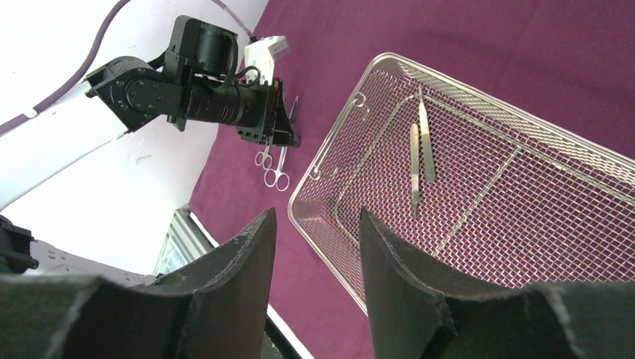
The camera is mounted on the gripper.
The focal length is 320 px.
1. Estimate how far from the lens the spot at x=395, y=215 is.
about 0.410m
2. In this picture, how far from the camera is the spot at x=509, y=176?
about 0.334m
3. The spot at x=171, y=268 or the spot at x=265, y=96: which one is nearer the camera?
the spot at x=265, y=96
4. Taking 0.3m as the threshold, is the spot at x=228, y=186 beyond it from the camera? Return a boolean.
true
5. How much distance lies between the spot at x=228, y=186 and the spot at x=171, y=268, point to point?
about 0.288m
6. Less than 0.9m between the lens and the spot at x=212, y=79? Return a boolean.
true
7. How much distance separates the camera from the spot at x=415, y=13?
about 0.442m
